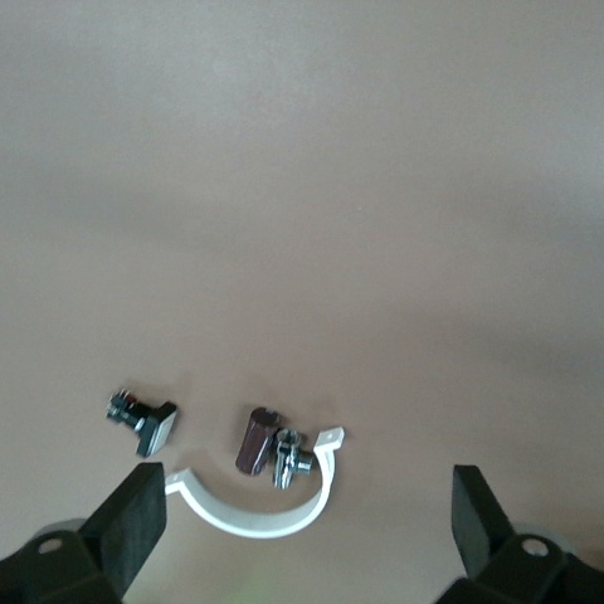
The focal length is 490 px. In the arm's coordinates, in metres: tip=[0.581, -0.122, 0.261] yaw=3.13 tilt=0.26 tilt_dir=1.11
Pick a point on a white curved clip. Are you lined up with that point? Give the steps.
White curved clip: pixel (243, 522)
Spot straight below the gripper: (361, 282)
Error right in the picture ≈ -0.124 m
Error up in the picture ≈ -0.261 m
Picture right, in the arm's axes = (cos(yaw), sin(yaw)) = (cos(3.13), sin(3.13)) = (-1.000, 0.012)
Picture up, in the arm's axes = (-sin(yaw), cos(yaw)) = (-0.012, -1.000)
Move = error right × picture right + error up × picture up = -0.124 × (-1.000, 0.012) + (-0.261) × (-0.012, -1.000) = (0.127, 0.260) m
Goal = tip + move = (0.581, -0.122) + (0.127, 0.260) = (0.708, 0.138) m
Length of the move = √(0.127² + 0.260²) = 0.289 m
Lined up (within 0.02 m)? 0.289 ≥ 0.02, so no
